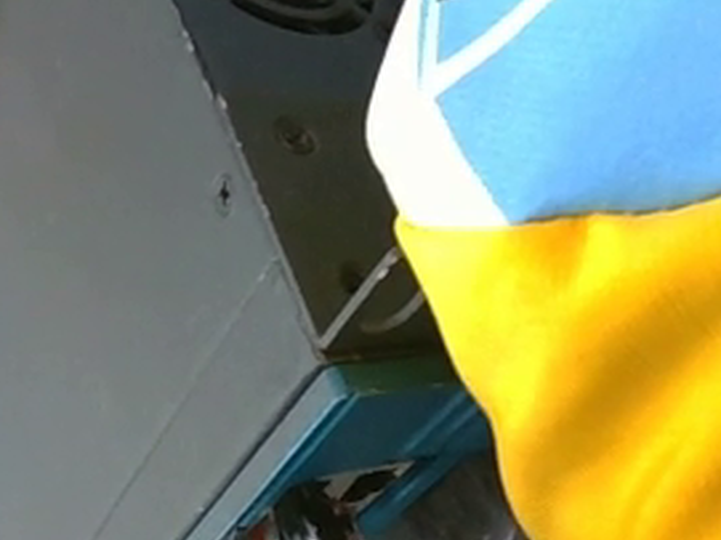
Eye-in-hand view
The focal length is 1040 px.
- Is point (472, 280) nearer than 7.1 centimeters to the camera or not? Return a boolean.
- False
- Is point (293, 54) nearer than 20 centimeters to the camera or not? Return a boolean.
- True
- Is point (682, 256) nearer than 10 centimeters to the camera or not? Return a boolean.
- True
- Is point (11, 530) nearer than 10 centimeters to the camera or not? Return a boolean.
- False
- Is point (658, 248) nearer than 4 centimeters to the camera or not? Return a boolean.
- False
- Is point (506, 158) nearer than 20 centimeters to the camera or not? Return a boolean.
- True
